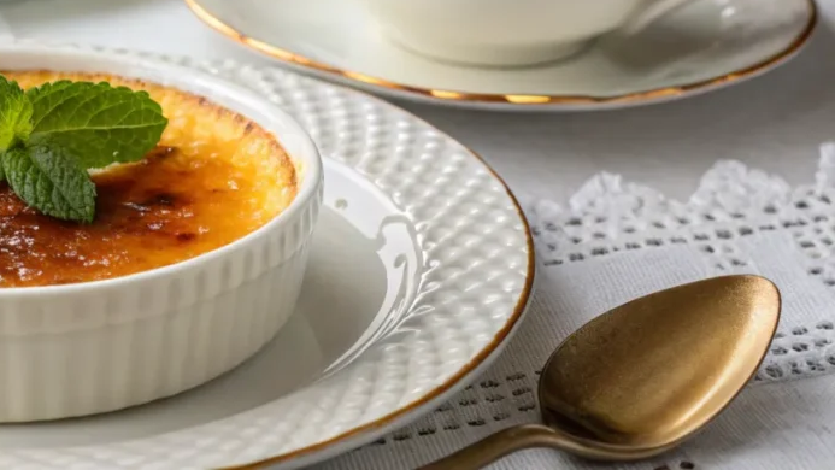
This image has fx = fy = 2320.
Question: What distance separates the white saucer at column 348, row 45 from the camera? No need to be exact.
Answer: ~58 centimeters

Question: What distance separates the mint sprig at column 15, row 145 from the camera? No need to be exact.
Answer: ~45 centimeters

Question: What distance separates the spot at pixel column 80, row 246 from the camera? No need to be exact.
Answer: ~43 centimeters

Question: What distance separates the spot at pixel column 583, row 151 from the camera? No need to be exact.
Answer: ~53 centimeters

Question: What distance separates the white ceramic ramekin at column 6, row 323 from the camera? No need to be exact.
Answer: ~40 centimeters

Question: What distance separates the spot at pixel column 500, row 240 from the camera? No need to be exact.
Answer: ~45 centimeters

